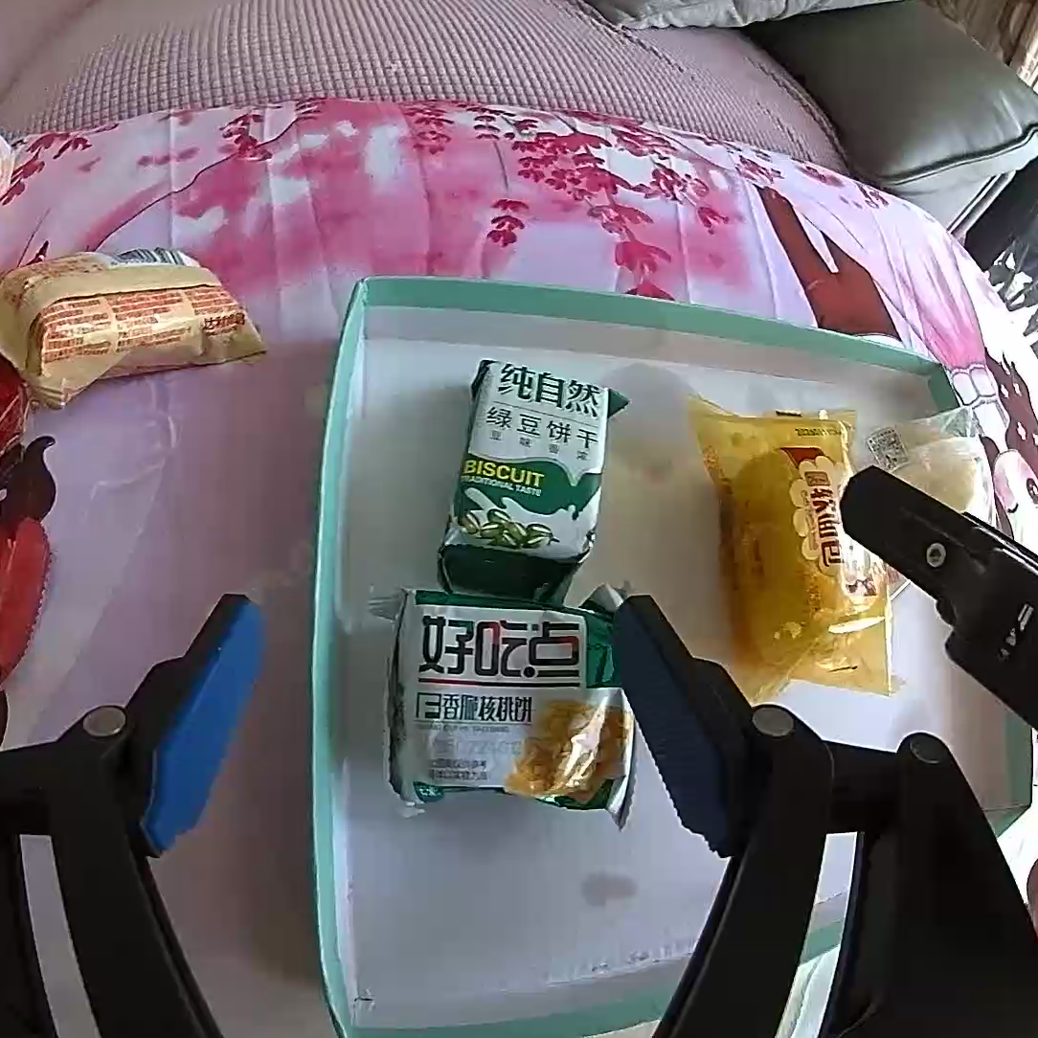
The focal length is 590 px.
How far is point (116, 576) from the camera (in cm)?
16.2
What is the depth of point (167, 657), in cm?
15.3
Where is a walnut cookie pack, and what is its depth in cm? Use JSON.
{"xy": [508, 713], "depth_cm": 13.2}
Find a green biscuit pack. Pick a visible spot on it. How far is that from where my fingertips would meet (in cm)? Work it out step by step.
Where the fingertips would meet: at (432, 605), depth: about 13.1 cm
Green biscuit pack: at (537, 479), depth: about 16.2 cm
Ahead = object depth - fingertip depth = 16.2 - 13.1 = 3.1 cm
Right of the fingertips: about 2.9 cm
Down from the fingertips: about -2.7 cm
Distance = sqrt(ahead^2 + right^2 + down^2) = sqrt(3.1^2 + 2.9^2 + (-2.7)^2) = 5.0 cm
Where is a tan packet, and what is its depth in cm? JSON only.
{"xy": [121, 321], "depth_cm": 15.2}
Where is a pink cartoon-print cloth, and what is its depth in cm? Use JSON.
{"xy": [341, 215], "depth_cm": 23.7}
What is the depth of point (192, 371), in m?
0.197
